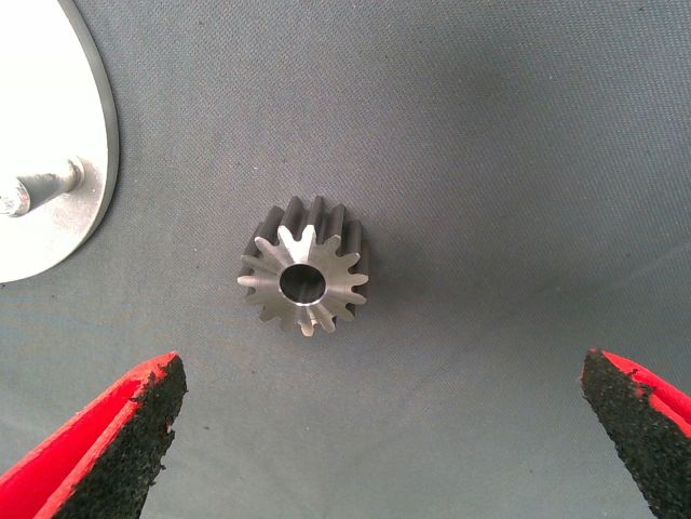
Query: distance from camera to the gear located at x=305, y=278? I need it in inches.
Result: Close to 5.6 inches.
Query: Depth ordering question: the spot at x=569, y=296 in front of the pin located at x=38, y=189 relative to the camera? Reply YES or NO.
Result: NO
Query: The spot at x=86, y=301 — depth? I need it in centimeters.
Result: About 17.1 centimeters.
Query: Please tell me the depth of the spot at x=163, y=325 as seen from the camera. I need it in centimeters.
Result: That's 17.6 centimeters.
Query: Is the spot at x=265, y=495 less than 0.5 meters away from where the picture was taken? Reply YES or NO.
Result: YES
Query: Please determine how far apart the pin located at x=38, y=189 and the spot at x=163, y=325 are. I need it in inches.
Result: Estimated: 2.9 inches.
